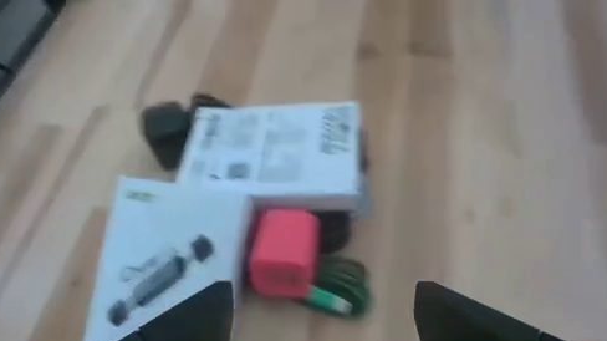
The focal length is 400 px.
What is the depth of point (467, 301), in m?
0.091
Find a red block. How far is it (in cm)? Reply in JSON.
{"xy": [284, 253], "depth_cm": 21.6}
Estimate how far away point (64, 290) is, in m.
0.271
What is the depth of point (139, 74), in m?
0.370
